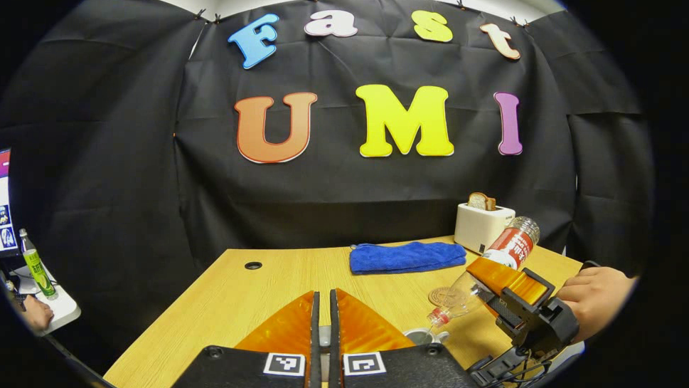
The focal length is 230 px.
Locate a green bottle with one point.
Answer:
[37,268]

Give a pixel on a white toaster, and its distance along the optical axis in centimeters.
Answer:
(480, 223), 60.2 centimeters

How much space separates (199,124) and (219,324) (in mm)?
765

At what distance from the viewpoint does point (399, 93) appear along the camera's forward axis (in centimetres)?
73.0

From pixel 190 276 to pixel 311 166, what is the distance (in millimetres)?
678

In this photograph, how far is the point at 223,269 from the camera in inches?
21.50

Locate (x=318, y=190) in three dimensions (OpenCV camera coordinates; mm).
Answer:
(-86, -13, 740)

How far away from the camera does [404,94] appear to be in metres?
0.728

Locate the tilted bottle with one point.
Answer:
(503, 255)

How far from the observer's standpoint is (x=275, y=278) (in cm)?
52.8

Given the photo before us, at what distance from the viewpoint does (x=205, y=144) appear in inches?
27.72

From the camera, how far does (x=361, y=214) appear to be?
0.752 meters

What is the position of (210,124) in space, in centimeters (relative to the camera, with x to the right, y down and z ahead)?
(-49.8, -30.3, 70.8)

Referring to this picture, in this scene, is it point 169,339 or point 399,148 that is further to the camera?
point 399,148

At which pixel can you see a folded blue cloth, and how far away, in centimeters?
(407,256), 58.9 centimeters

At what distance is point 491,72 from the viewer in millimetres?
719

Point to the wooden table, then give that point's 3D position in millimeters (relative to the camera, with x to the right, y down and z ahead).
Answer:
[244,300], at (-209, 261, 404)

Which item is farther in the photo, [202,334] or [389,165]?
[389,165]

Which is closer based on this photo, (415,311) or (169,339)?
(169,339)

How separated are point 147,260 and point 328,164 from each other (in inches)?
29.04

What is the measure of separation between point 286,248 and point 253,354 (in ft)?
2.441

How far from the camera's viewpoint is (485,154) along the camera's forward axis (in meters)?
0.720
